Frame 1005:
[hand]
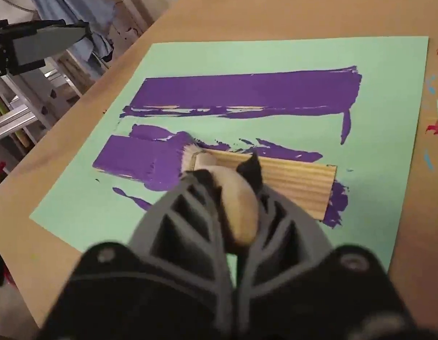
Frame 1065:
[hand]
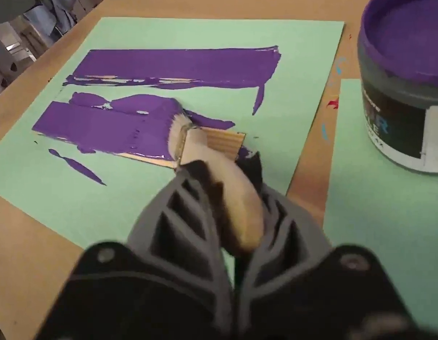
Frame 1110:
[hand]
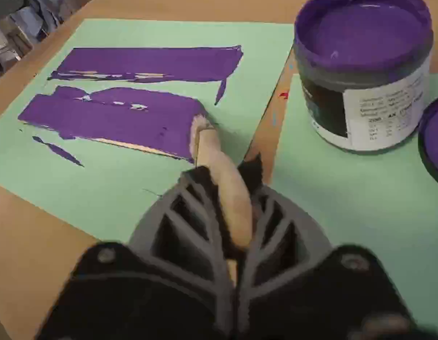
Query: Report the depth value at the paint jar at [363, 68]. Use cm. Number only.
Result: 15.1
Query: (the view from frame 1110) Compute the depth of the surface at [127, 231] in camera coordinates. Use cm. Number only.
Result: 23.7
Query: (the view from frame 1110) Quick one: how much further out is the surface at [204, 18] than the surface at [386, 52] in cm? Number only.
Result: 17.7
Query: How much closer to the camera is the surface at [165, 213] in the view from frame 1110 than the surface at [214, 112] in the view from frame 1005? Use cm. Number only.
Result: 18.0
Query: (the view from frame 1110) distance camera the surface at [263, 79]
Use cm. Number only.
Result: 26.8
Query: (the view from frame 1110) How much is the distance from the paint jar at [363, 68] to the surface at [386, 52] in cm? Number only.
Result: 2.4
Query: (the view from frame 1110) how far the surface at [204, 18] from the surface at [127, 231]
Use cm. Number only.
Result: 22.2
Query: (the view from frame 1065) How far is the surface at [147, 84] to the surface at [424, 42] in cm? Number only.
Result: 21.7
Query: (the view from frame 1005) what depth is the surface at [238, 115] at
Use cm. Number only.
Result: 26.8
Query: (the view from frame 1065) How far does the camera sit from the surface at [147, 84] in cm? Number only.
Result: 29.5
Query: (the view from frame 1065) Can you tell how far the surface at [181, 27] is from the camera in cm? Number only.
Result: 32.1
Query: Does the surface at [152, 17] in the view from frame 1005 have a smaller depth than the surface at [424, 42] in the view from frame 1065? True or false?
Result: false
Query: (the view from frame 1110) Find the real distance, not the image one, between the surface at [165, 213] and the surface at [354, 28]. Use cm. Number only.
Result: 14.8
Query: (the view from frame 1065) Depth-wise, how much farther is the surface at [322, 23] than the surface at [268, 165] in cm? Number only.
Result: 4.3
